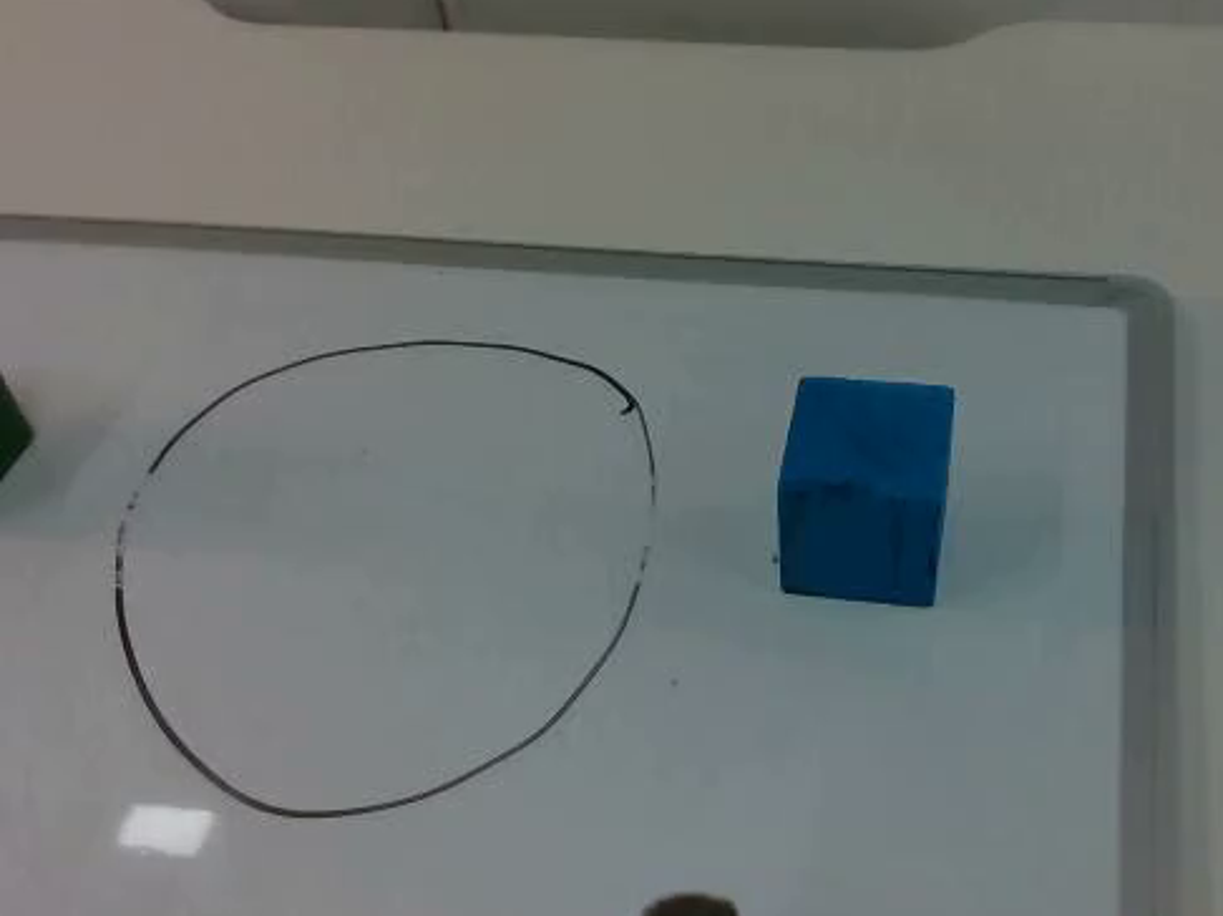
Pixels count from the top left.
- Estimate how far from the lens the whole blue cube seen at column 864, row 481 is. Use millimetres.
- 443 millimetres
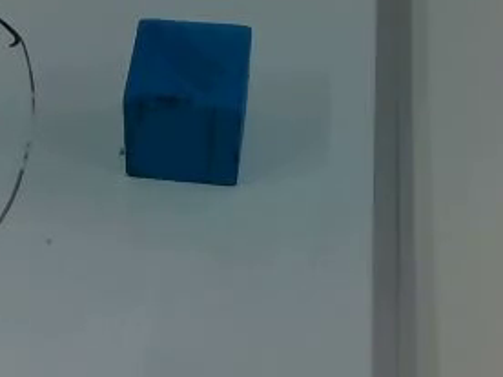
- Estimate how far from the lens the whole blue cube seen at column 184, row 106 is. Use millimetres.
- 442 millimetres
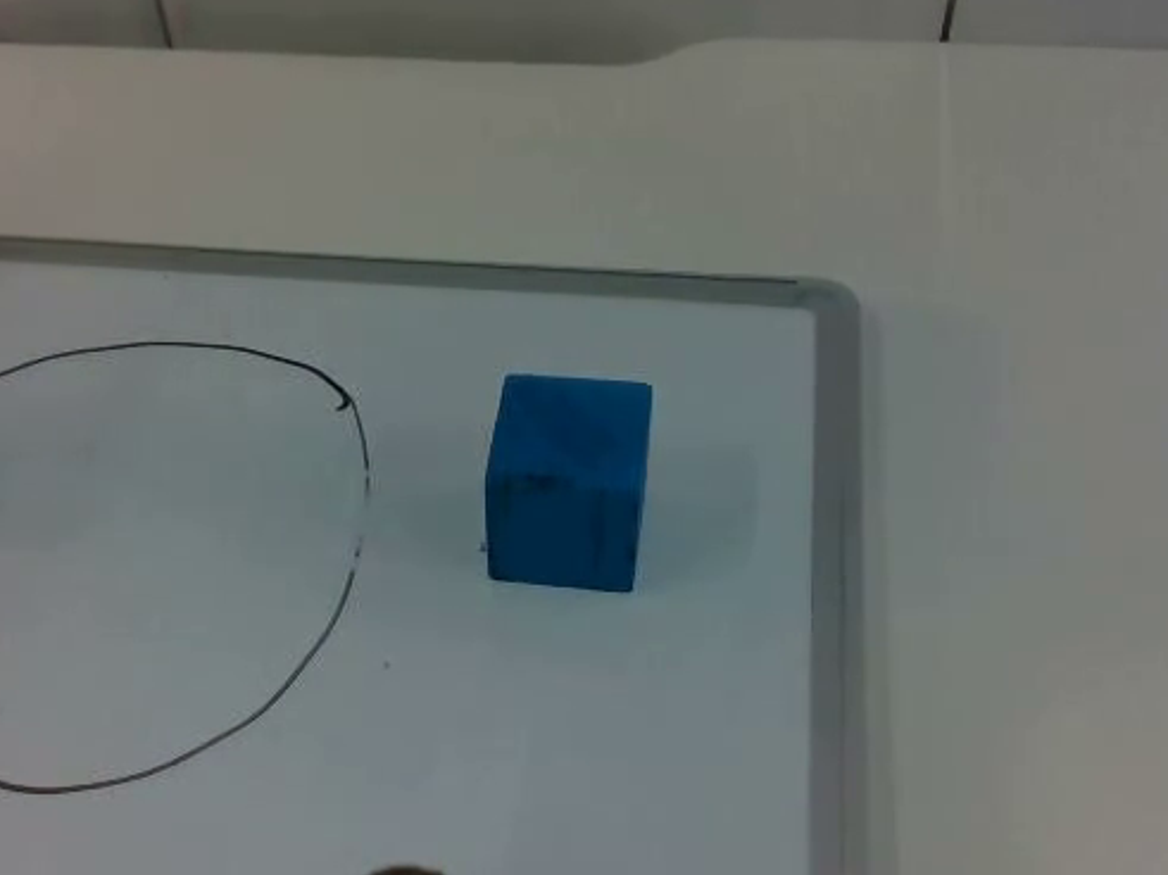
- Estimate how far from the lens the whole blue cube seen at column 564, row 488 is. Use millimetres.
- 442 millimetres
